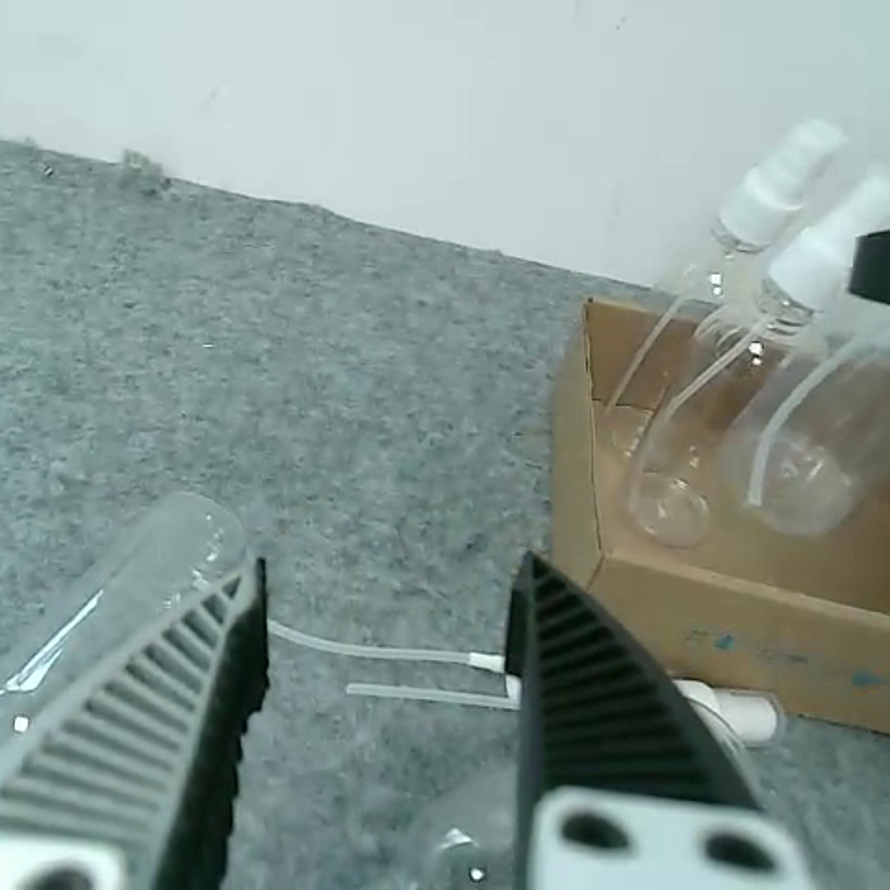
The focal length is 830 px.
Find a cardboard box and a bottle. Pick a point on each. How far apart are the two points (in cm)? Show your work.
Cardboard box: at (831, 622), depth ≈ 25.1 cm
Bottle: at (764, 203), depth ≈ 28.9 cm
Offset across the image ≈ 13.6 cm
Depth offset = 28.9 − 25.1 = 3.8 cm
Distance = √(offset across the image² + depth offset²) = √(13.6² + 3.8²) = 14.1 cm
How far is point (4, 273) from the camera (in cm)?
41.8
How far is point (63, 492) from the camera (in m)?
0.320
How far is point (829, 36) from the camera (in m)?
0.394
